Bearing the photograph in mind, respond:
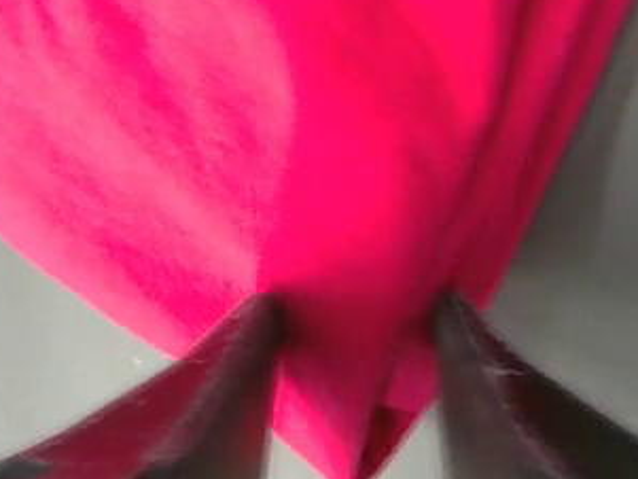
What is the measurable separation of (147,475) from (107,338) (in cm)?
17.1

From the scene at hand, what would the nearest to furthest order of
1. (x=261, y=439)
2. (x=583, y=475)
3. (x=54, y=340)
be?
(x=583, y=475) → (x=261, y=439) → (x=54, y=340)

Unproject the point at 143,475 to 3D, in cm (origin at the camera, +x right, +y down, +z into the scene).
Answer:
(-1.5, 2.1, 7.4)

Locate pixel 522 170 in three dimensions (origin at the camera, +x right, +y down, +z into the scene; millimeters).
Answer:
(33, -11, 131)

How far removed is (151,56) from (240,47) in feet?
0.08

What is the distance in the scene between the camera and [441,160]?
12.3 centimetres

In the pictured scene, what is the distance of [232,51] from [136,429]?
0.07 m

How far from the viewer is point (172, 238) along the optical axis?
167 millimetres

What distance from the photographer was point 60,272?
19.2cm

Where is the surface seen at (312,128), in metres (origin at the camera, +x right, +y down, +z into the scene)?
(-0.001, -0.018, 0.132)

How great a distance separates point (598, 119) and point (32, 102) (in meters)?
0.12

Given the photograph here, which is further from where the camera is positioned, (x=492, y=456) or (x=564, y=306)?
(x=564, y=306)

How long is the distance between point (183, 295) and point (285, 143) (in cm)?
4.5

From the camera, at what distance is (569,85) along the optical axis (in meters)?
0.12

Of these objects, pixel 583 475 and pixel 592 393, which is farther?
pixel 592 393

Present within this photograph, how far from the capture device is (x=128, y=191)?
17.1cm

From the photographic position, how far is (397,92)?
123 millimetres

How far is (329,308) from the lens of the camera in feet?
0.46

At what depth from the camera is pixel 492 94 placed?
0.12m

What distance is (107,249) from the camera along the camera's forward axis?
0.588ft

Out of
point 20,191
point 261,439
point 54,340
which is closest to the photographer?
point 261,439

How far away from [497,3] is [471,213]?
0.110ft

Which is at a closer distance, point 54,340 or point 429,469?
point 429,469
